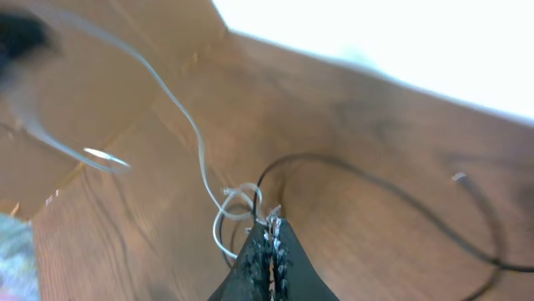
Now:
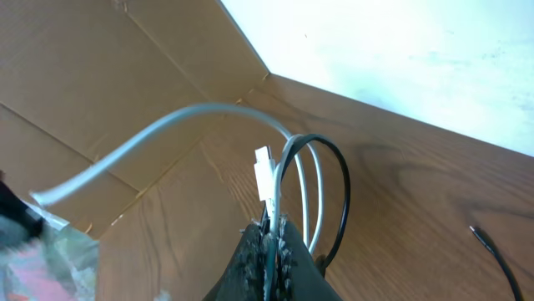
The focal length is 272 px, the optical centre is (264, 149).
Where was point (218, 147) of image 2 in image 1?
[175, 109]
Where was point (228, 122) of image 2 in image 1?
[183, 81]
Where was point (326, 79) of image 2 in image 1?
[299, 34]
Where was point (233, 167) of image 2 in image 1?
[198, 130]
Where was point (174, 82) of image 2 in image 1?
[117, 30]
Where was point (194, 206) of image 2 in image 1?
[156, 174]
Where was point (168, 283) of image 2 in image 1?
[138, 259]
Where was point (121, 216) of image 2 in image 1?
[58, 191]
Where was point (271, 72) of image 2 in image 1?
[229, 26]
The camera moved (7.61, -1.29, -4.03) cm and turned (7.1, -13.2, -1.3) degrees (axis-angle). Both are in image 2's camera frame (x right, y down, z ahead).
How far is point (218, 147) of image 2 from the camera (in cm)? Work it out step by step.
Match in image 1: (175, 109)
Lens distortion: small
Corrected for the turn = (175, 109) rotated by (-7.1, 13.2, 1.3) degrees = (242, 143)
Shift in x = 242 − 218 = 24 px
Pixels from centre = 242 − 264 = -22 px
Depth = (focal length × move right − pixels from centre × move ahead) / shift = (272 × 7.61 − (-22) × (-4.03)) / 24 = (2069.92 − 88.66) / 24 = 1981.26 / 24 = 82.6 cm
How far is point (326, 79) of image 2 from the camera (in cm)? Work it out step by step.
Match in image 1: (299, 34)
Lens distortion: small
Corrected for the turn = (299, 34) rotated by (-7.1, 13.2, 1.3) degrees = (365, 68)
Shift in x = 365 − 326 = 39 px
Pixels from centre = 365 − 264 = 101 px
Depth = (focal length × move right − pixels from centre × move ahead) / shift = (272 × 7.61 − 101 × (-4.03)) / 39 = (2069.92 − (-407.03)) / 39 = 2476.95 / 39 = 63.5 cm
